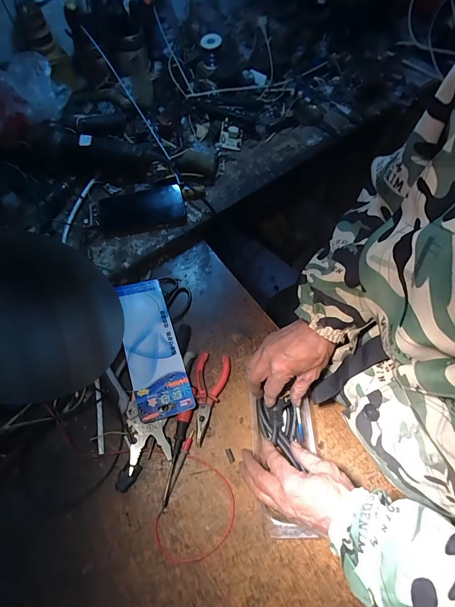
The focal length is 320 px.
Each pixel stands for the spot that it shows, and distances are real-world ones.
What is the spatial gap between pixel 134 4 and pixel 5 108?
383 millimetres

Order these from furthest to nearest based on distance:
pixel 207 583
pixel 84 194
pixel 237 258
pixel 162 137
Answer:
1. pixel 237 258
2. pixel 162 137
3. pixel 84 194
4. pixel 207 583

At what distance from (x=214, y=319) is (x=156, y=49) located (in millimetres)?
724

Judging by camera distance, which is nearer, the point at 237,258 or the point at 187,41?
the point at 187,41

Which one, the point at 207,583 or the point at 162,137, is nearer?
the point at 207,583

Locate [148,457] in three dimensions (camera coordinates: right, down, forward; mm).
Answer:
(-119, 232, 469)

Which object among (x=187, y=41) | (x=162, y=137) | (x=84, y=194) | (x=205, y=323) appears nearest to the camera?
(x=205, y=323)

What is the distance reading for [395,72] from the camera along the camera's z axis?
88.2 centimetres

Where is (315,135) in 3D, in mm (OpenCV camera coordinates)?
(203, -388, 773)

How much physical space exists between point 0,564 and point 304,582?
0.402 m

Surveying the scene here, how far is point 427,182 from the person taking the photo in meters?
0.258

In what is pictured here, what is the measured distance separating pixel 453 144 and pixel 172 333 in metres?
0.438

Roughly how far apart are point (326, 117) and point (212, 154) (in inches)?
12.35

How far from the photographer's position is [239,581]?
0.406 meters

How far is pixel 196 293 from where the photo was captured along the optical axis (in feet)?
1.998

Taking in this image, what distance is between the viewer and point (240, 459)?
18.58 inches

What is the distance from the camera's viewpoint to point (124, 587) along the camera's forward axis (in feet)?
1.294

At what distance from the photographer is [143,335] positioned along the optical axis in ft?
1.780

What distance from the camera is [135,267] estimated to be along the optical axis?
609 mm

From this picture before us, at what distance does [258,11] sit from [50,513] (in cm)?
118.5

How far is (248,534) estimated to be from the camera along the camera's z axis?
16.99 inches

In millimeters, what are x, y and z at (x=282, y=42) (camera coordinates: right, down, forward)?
(139, -673, 873)

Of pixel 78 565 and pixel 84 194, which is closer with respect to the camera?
pixel 78 565
